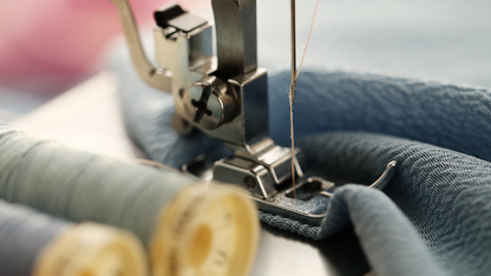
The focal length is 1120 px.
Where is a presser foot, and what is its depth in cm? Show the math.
Pixel: (276, 182)
Opposite edges: (182, 168), (380, 189)
Size in the image = √((380 − 182)² + (189 − 168)²) = 199 px
Physical size ≈ 3.4 cm
Distance = focal length × physical size ÷ size in the image = 1120 × 3.4 ÷ 199 = 19.1 cm
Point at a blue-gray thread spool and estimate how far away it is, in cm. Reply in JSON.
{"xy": [109, 196], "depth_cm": 15.7}
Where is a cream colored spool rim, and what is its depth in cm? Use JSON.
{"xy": [204, 249], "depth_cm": 15.9}
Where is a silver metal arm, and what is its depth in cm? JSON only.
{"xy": [135, 41], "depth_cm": 21.0}
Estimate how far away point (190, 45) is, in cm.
19.5
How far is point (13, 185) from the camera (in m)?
0.17
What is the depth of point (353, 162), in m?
0.20
